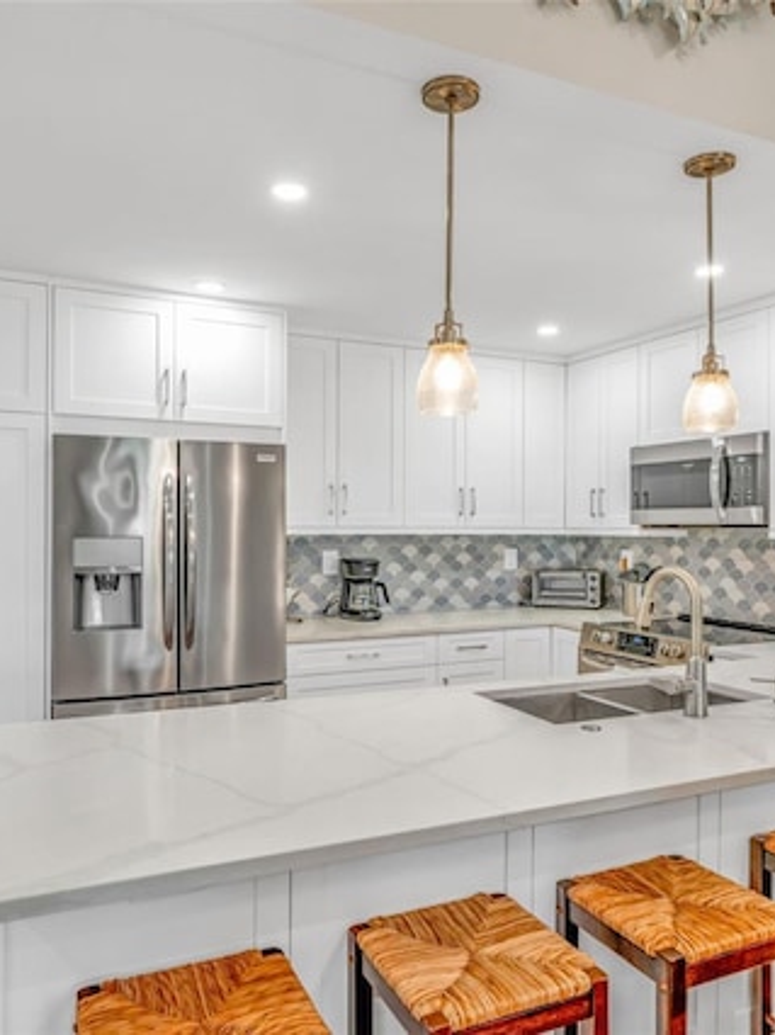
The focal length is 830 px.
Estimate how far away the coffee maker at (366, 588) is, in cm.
424.6
